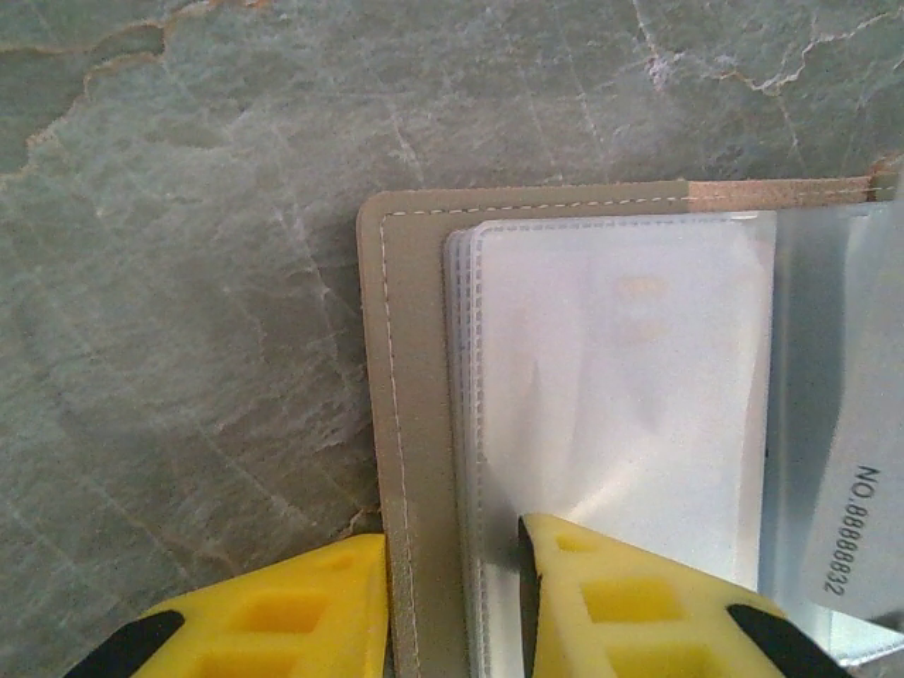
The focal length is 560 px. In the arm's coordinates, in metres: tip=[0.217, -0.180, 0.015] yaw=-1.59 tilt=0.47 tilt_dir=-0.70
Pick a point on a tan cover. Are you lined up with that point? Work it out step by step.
Tan cover: at (406, 225)
Where the gripper would land: (449, 541)
Gap right in the picture ≈ -0.007 m
Gap up in the picture ≈ 0.054 m
Picture right, in the arm's axes = (cos(yaw), sin(yaw)) = (cos(-1.59), sin(-1.59)) = (-0.019, -1.000)
Picture up, in the arm's axes = (-sin(yaw), cos(yaw)) = (1.000, -0.019)
Move = gap right × picture right + gap up × picture up = -0.007 × (-0.019, -1.000) + 0.054 × (1.000, -0.019) = (0.054, 0.006) m
New position = tip + move = (0.217, -0.180) + (0.054, 0.006) = (0.271, -0.174) m
Length of the move = √(0.054² + 0.006²) = 0.054 m
Lined up (within 0.02 m)? 0.054 ≥ 0.02, so no
